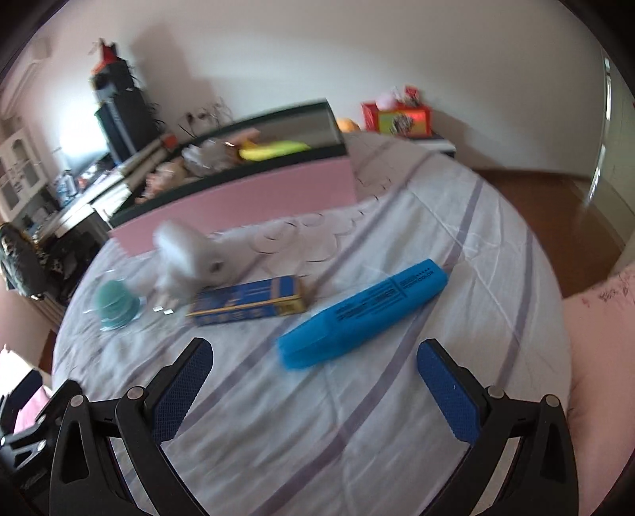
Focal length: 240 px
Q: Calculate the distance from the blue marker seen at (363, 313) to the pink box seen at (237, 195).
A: about 14.5 cm
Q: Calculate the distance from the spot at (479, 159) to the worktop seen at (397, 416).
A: about 183.9 cm
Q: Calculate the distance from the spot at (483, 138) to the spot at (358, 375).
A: about 179.8 cm
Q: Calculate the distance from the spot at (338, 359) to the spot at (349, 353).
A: about 0.7 cm
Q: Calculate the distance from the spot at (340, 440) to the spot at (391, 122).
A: about 124.8 cm
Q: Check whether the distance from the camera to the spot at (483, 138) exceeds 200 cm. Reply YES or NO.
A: NO
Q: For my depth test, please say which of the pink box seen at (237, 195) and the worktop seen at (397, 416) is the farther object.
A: the pink box
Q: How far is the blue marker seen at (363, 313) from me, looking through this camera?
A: about 12.1 cm
